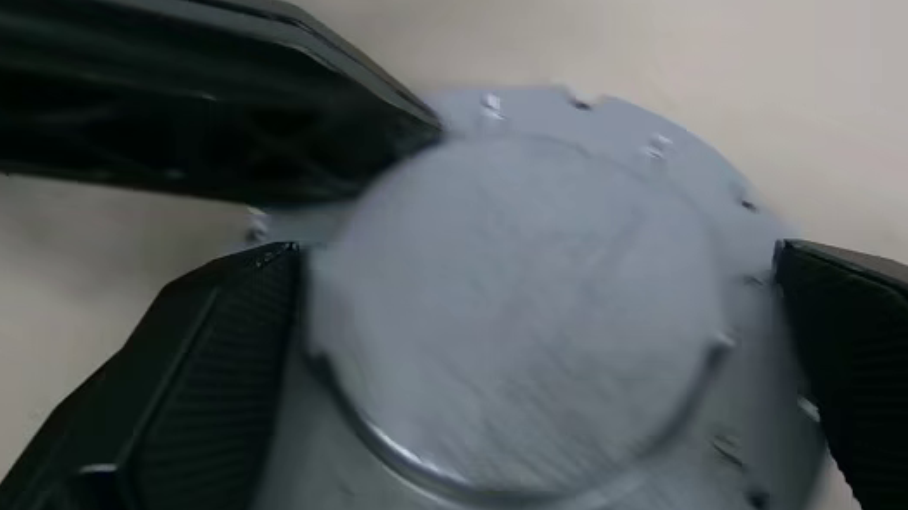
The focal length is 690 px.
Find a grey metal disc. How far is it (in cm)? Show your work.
Position in the image: (543, 381)
Opposite edges: (303, 344), (786, 344)
Size in pixels = 786 - 303 = 483 px
Physical size ≈ 6.4 cm
Distance from the camera = focal length × physical size / size in pixels = 690 × 6.4 / 483 = 9.1 cm
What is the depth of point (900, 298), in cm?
7.0
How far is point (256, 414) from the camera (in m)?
0.081
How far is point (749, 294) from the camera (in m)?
0.095
